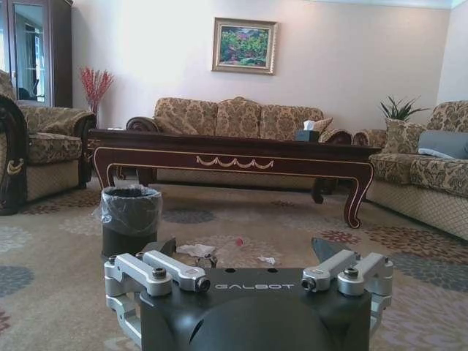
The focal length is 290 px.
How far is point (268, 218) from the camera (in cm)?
187.1
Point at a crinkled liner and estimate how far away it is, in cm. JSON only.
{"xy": [129, 211], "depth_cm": 106.0}
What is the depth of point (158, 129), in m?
2.878
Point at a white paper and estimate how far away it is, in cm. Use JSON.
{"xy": [199, 250], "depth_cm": 123.6}
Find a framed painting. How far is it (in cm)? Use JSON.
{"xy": [244, 47], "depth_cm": 359.5}
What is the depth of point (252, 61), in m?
3.620
